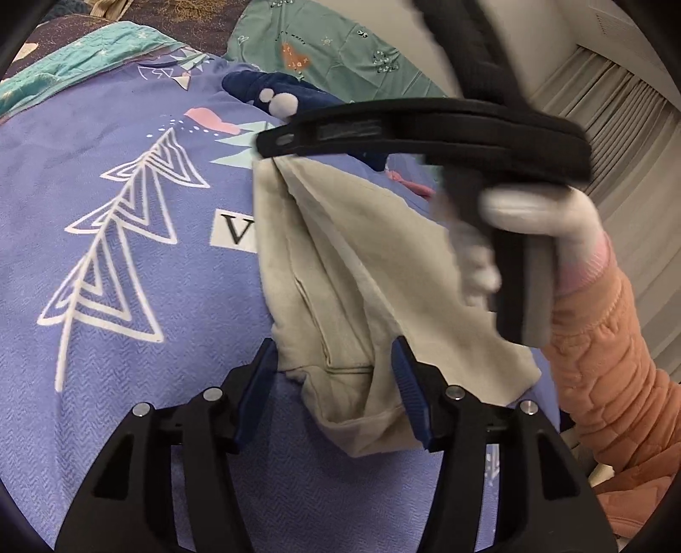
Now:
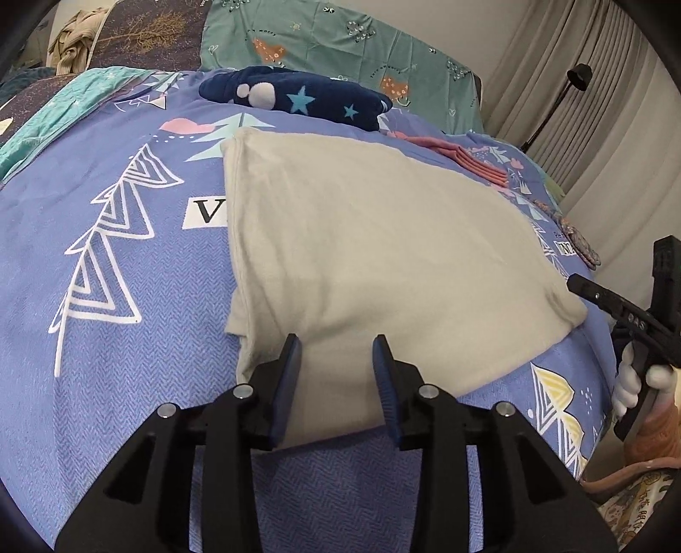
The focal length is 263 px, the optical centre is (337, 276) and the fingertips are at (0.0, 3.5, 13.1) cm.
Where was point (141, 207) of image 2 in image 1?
[163, 203]
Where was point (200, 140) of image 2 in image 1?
[225, 141]
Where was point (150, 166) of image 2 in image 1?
[175, 156]
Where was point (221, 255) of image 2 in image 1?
[252, 284]
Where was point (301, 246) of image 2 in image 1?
[327, 290]
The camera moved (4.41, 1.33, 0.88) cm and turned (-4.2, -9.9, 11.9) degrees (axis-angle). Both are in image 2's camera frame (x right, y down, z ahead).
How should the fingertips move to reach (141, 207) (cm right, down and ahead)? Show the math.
In image 1: (163, 203)
Lens distortion: too large to triangulate
Estimated depth ≈ 14.6 cm
Right of the camera ≈ -14.2 cm
Down from the camera ≈ -5.0 cm
Offset = (right, down, depth) - fingertips = (-14.2, -5.0, 14.6) - (0.0, 3.5, 13.1) = (-14.2, -8.5, 1.5) cm
Would the fingertips close on that exact spot? no
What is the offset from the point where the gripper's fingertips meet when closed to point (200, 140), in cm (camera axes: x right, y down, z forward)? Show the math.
In image 1: (225, 141)
Lens distortion: too large to triangulate
Estimated depth ≈ 22.4 cm
Right of the camera ≈ -14.6 cm
Down from the camera ≈ -14.6 cm
Offset = (right, down, depth) - fingertips = (-14.6, -14.6, 22.4) - (0.0, 3.5, 13.1) = (-14.6, -18.1, 9.3) cm
Would the fingertips close on that exact spot? no
